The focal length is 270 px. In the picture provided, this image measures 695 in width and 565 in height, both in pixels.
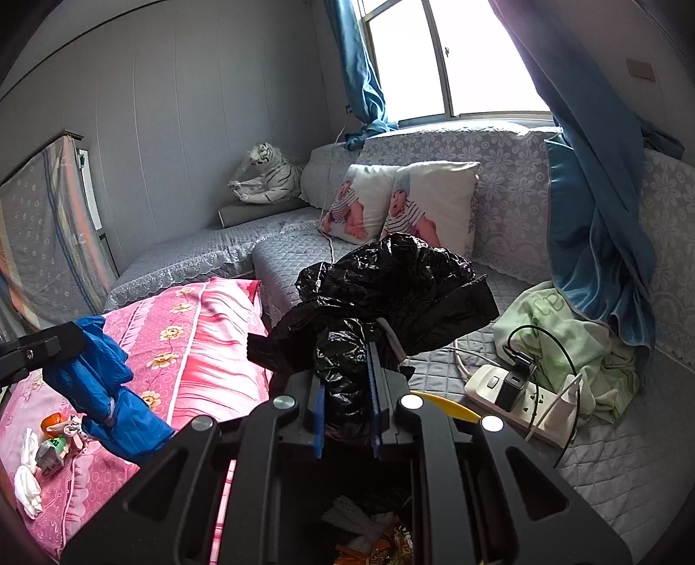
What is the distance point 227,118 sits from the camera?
180.9cm

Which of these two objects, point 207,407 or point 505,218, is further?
point 505,218

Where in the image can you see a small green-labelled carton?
[50,454]

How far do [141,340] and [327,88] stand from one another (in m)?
2.57

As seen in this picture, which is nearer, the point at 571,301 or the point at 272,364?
the point at 272,364

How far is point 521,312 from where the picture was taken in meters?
0.45

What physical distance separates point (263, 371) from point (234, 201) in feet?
6.67

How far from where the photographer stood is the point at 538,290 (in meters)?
0.48

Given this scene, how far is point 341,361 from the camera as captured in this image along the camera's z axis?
0.10 m

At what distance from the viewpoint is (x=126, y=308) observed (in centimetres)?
50.4

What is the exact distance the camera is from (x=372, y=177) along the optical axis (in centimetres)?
111.9

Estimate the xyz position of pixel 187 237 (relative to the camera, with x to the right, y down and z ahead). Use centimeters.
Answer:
(-128.5, -36.5, 184.9)

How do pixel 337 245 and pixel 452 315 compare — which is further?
pixel 337 245

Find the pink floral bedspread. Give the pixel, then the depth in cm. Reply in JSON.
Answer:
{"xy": [208, 347], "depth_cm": 38.4}

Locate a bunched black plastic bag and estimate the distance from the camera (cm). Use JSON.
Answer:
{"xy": [391, 286], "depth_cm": 14.3}

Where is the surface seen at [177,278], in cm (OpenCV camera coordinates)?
(-89.4, -2.2, 120.6)

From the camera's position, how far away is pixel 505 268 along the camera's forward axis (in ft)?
2.44

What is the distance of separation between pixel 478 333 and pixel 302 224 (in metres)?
1.21

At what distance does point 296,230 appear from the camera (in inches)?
55.10

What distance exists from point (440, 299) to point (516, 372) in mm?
268
